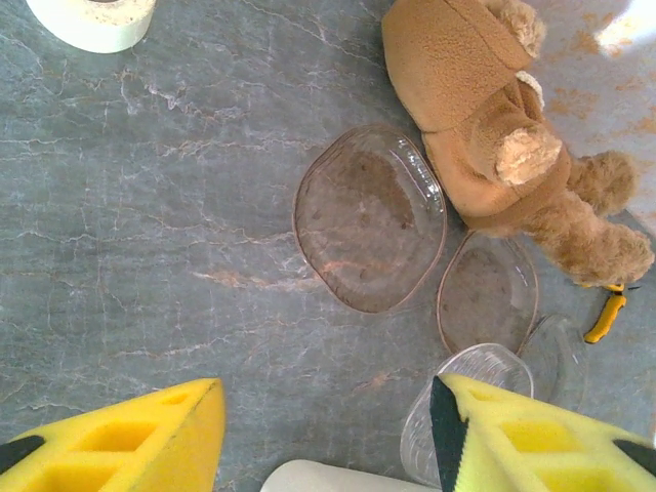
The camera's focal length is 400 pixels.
Which way, left or right in the image, would the teddy bear at pixel 458,55 be shoved if the white tape roll at pixel 104,26 were pushed straight into it? Right
Is the teddy bear at pixel 458,55 inside a full-height crop that spans from the image's left edge to the gripper? No
To slip past the white tape roll at pixel 104,26 without contact, should the gripper travel along the left or right part of the frame? Right
